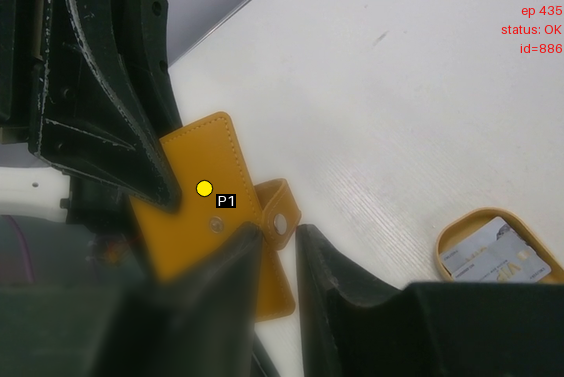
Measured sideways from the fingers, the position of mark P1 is 4 cm to the left.
